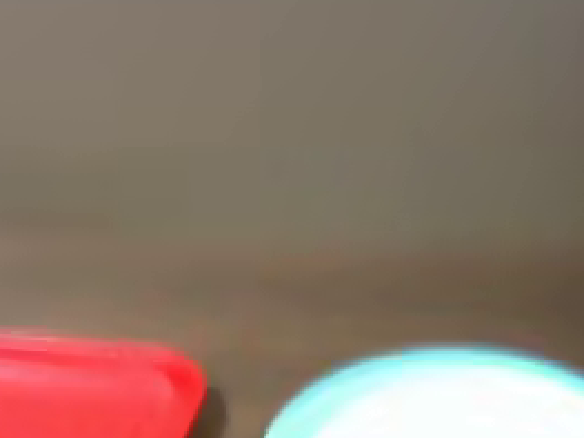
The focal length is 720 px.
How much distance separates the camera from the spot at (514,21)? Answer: 0.554 metres
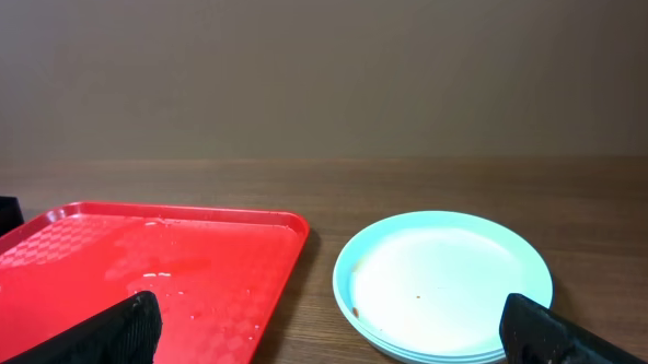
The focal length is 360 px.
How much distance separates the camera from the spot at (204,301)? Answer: 0.352 metres
